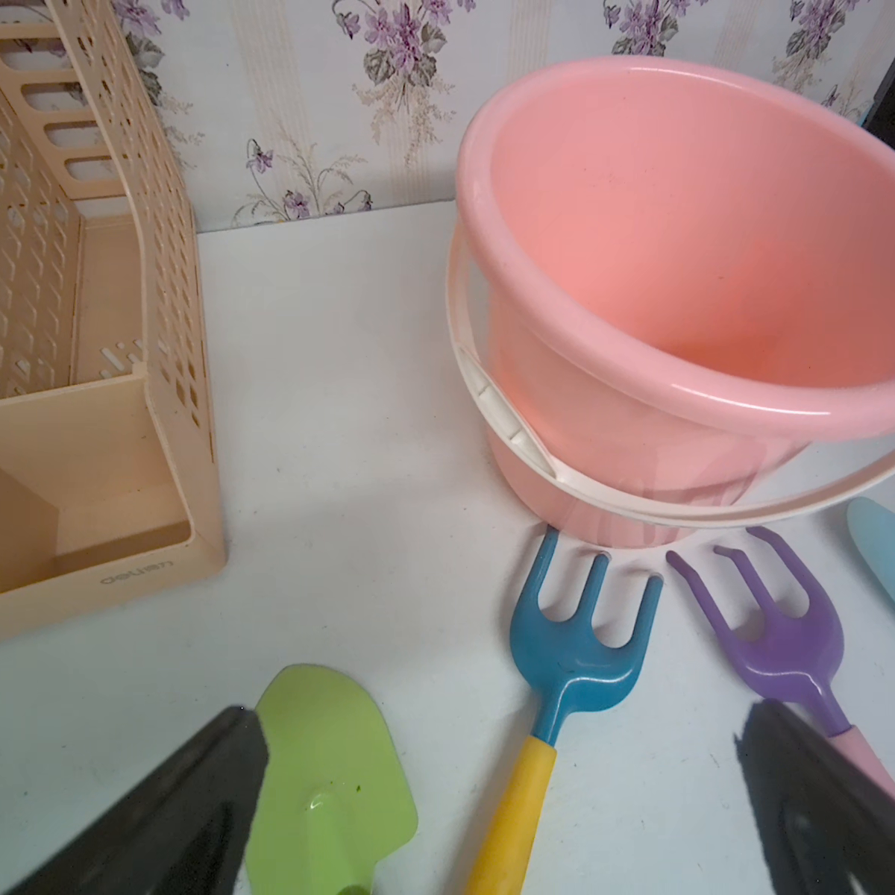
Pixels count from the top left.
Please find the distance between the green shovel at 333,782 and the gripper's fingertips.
My estimate: 18.5 cm.
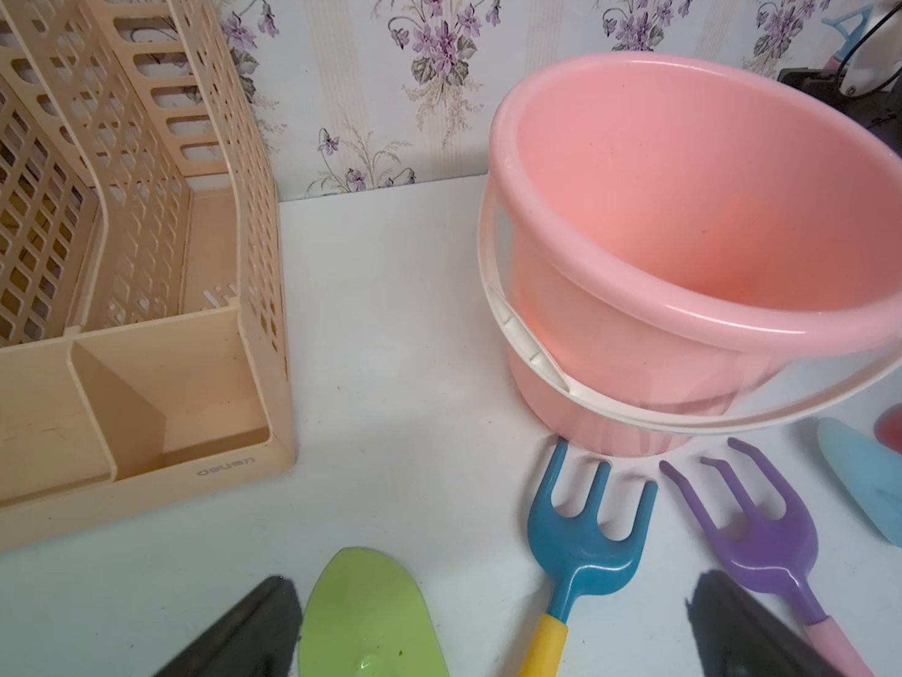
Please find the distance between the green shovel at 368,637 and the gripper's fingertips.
My estimate: 18.0 cm.
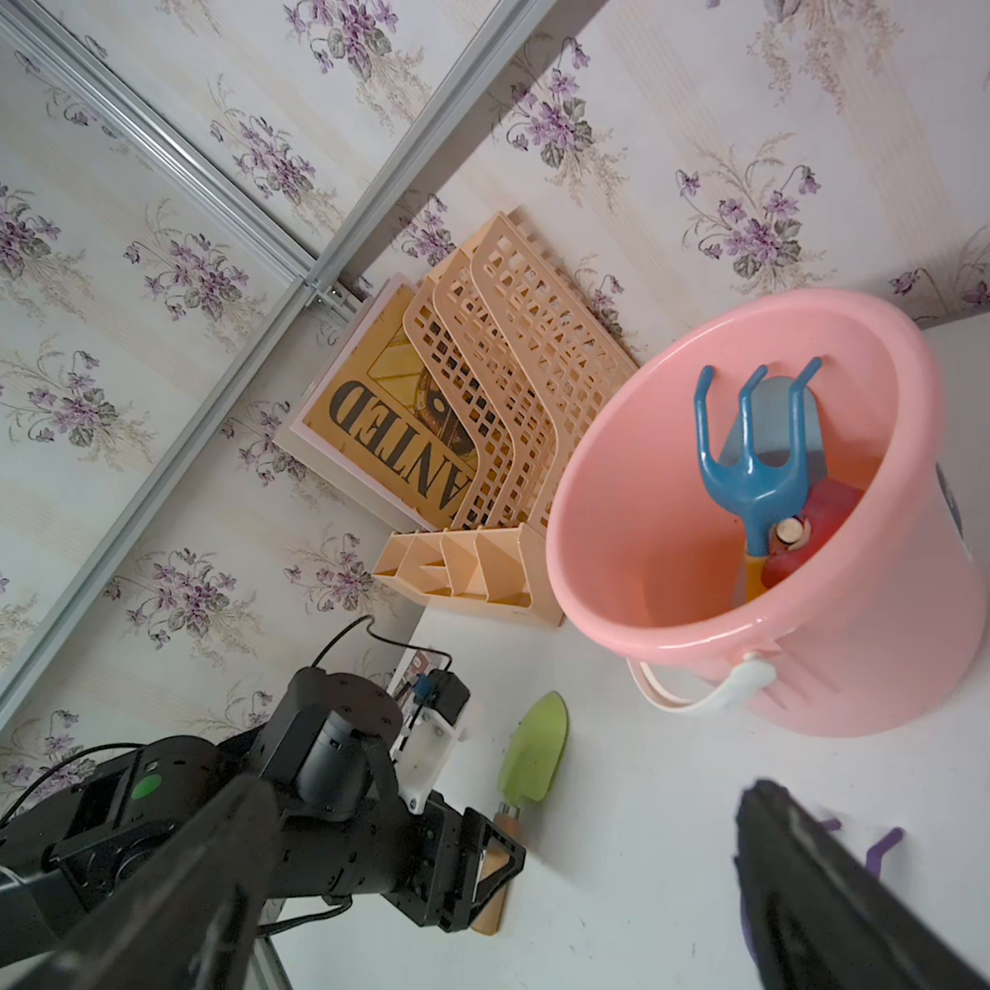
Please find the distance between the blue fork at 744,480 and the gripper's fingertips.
My estimate: 31.3 cm.
